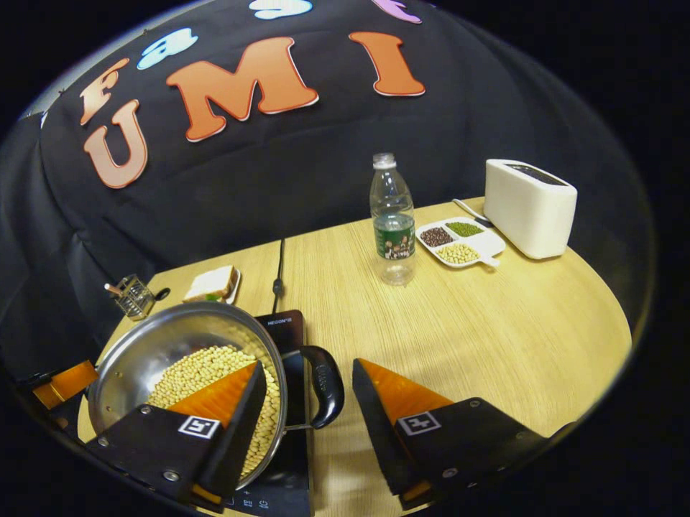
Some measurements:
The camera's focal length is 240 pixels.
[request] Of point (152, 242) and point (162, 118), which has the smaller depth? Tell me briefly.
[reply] Should be point (162, 118).
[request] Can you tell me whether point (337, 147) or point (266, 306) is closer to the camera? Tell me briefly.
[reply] Should be point (266, 306).
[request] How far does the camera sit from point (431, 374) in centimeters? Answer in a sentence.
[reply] The camera is 22.7 cm from point (431, 374).
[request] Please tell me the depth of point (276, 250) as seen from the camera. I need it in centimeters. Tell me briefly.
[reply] 54.7 cm, roughly.
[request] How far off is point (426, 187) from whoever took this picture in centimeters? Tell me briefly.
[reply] Approximately 65.8 cm.
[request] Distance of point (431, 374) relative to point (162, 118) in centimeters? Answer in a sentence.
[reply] My estimate is 86.9 cm.
